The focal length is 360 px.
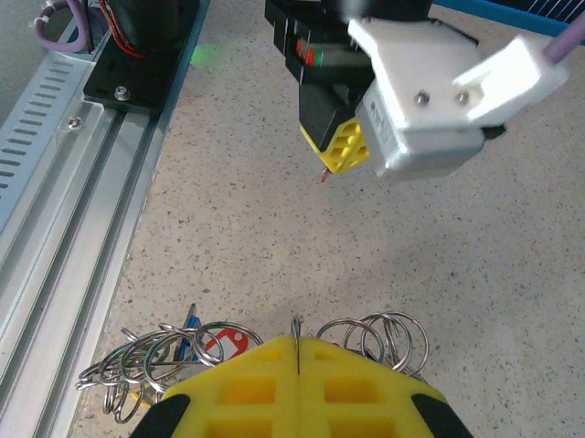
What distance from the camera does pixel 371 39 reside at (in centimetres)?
15.1

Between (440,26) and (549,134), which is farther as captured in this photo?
(549,134)

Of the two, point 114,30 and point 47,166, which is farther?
point 114,30

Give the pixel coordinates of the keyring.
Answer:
(377, 336)

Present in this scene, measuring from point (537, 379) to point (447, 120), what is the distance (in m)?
0.275

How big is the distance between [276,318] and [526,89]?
215 mm

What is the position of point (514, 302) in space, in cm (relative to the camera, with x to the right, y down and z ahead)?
(20.3, 7.4, 32.7)

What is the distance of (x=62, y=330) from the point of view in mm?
240

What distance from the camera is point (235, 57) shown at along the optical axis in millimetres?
401

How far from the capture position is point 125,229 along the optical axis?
283mm

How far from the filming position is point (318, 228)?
320 mm

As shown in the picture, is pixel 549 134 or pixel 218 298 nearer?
pixel 218 298

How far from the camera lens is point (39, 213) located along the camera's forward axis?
0.899ft

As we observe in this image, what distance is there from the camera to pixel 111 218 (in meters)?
0.284

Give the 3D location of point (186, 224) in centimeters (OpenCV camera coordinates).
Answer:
(-8.8, 0.2, 29.5)

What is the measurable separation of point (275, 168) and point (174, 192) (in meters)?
0.096

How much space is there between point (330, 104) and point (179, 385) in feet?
0.549

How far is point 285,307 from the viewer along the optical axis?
280mm
